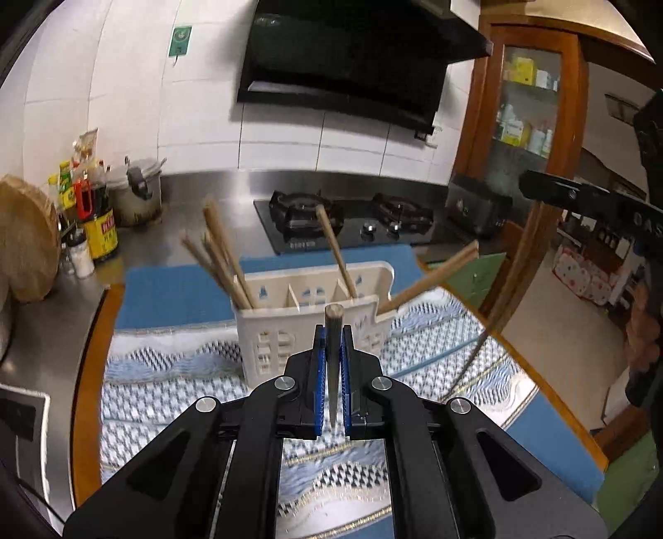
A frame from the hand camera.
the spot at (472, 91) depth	1042 mm
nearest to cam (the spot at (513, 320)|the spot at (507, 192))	the spot at (507, 192)
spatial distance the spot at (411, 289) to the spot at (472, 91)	1451 mm
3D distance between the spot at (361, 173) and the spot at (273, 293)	978 mm
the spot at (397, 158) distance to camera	1150 mm
